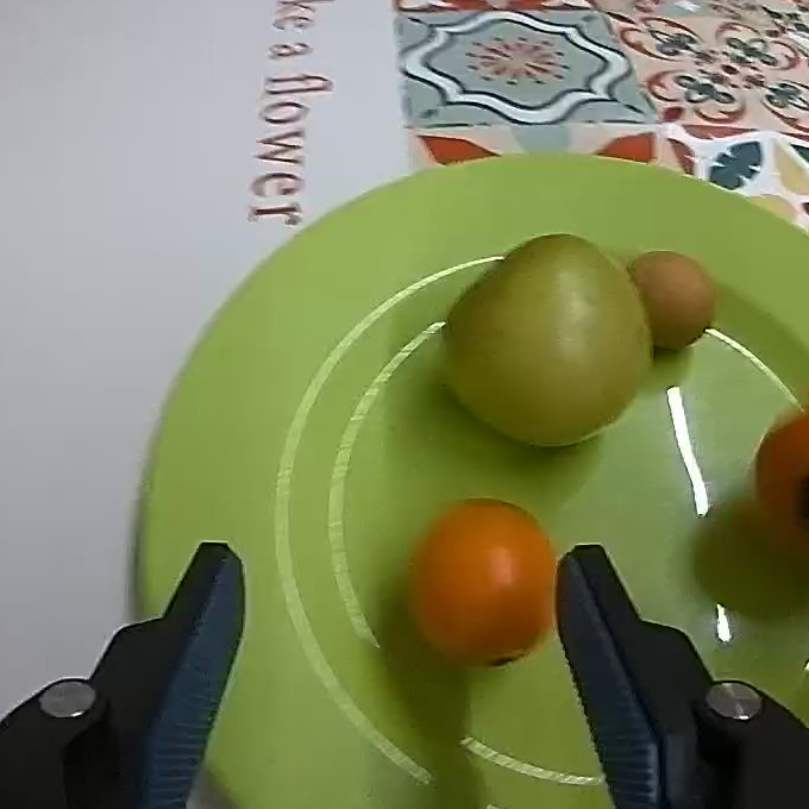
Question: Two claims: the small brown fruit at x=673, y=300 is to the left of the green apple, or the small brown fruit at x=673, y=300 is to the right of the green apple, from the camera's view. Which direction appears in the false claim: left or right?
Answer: left

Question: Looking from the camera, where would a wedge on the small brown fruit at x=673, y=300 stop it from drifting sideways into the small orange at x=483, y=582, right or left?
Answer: left

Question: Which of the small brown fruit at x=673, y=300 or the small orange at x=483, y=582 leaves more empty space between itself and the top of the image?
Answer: the small orange

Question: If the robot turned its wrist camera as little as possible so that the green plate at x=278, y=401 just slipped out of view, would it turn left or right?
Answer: right

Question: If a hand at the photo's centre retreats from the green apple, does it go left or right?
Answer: left

